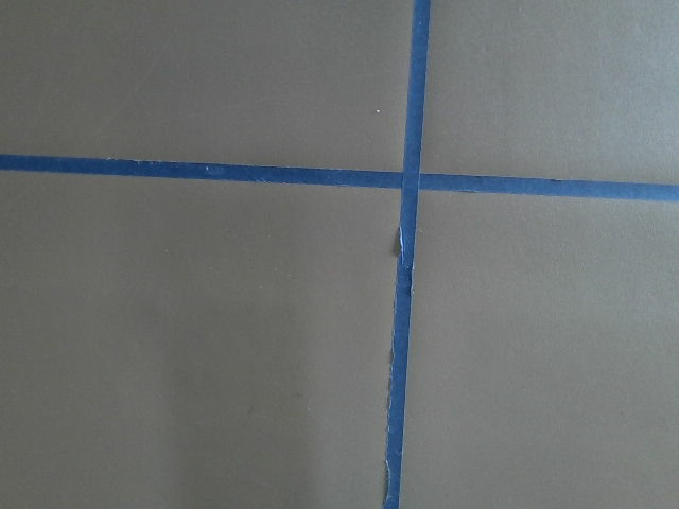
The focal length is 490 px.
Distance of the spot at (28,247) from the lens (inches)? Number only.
12.4
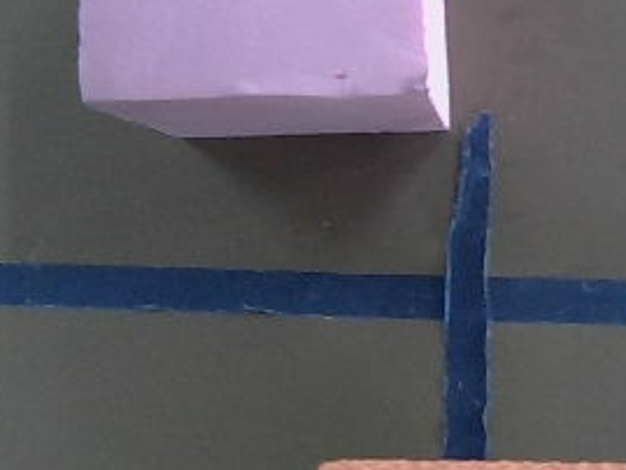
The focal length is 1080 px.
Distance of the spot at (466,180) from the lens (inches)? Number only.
9.5
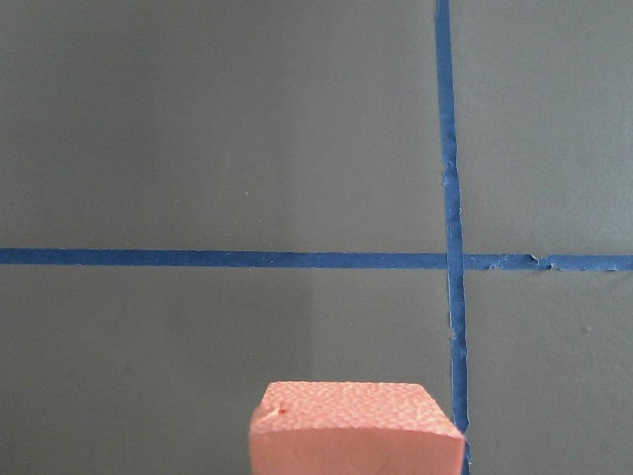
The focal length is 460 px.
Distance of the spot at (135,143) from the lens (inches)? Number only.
11.6
